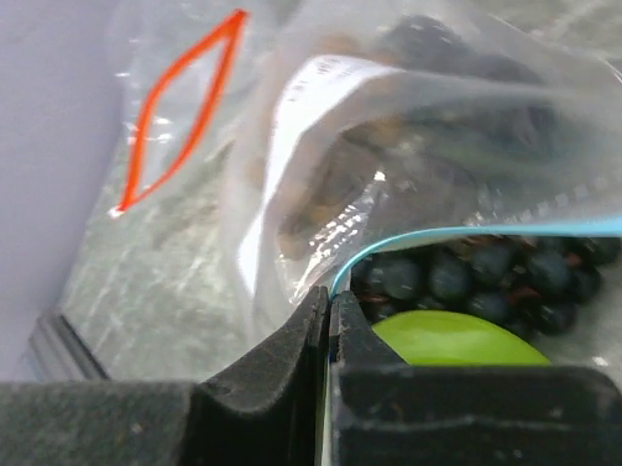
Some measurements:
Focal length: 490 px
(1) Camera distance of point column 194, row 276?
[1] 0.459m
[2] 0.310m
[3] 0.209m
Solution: [1]
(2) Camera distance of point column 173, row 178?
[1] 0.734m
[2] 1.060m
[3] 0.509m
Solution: [3]
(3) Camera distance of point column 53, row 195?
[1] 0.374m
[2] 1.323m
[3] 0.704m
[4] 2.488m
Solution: [3]
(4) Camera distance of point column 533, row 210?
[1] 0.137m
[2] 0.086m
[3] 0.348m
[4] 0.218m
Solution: [4]
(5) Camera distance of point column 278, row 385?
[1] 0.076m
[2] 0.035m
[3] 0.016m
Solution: [1]
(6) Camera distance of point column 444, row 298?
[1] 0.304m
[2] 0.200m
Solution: [2]
